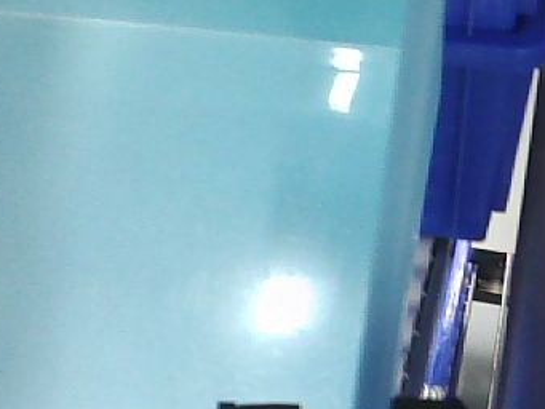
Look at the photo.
[request] Note to self: check how much farther point (422,283) is from the camera than point (165,2).
1. 357 mm
2. 700 mm
[reply] 1
[request] Looking at this photo, is point (534,222) or point (373,114) farther from where the picture was taken?
1. point (534,222)
2. point (373,114)
[reply] 1
[request] Depth of point (122,200) from the viewer?
1. 985 mm
2. 232 mm
3. 2030 mm
4. 478 mm
[reply] 2
[request] the depth at point (11,355)?
1. 229 mm
2. 106 mm
3. 336 mm
4. 156 mm
[reply] 1
[request] How much distance separates the camera from point (360,123)?
1. 37 mm
2. 69 mm
3. 240 mm
4. 129 mm
[reply] 3
